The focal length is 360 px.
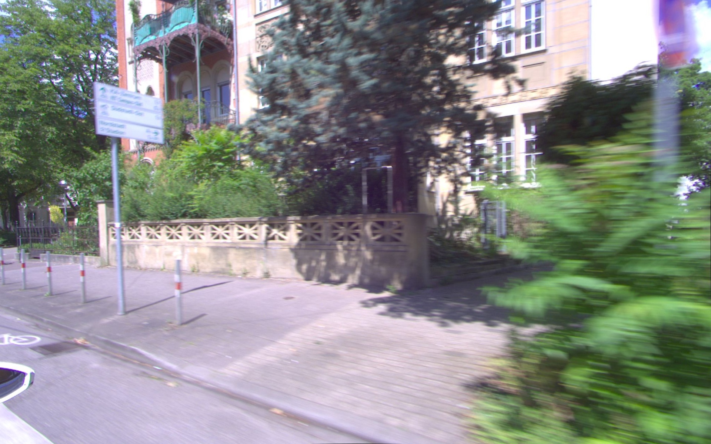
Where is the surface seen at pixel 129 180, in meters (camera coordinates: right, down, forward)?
(-7.39, -1.54, 11.87)

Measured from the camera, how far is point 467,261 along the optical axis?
25.4ft

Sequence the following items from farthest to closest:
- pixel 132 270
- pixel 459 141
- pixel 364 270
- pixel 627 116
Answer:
pixel 132 270
pixel 459 141
pixel 364 270
pixel 627 116

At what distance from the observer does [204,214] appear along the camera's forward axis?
10.3 meters

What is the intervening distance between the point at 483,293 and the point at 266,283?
440cm

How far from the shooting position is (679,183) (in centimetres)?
217

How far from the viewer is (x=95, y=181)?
503 inches

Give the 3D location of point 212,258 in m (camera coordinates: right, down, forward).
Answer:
(-3.72, 0.74, 9.42)

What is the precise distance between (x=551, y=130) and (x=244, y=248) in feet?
22.6

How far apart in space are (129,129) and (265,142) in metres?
2.17

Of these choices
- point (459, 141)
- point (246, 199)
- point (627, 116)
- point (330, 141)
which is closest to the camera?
point (627, 116)

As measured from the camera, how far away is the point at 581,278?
2130 millimetres

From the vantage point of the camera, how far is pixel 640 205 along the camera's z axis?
2.09m

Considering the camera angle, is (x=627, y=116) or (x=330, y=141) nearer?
(x=627, y=116)

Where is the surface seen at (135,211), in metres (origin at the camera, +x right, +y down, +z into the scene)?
(-6.64, -0.49, 10.95)

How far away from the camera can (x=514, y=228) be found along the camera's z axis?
9957mm

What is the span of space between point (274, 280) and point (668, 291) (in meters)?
7.14

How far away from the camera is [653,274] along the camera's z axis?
1.82 m

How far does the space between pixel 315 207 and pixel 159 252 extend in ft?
17.5

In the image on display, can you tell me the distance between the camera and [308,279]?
7927 mm

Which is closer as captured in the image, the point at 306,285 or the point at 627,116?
the point at 627,116

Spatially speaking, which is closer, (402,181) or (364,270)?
(364,270)

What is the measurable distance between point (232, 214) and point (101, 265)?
5.72 metres
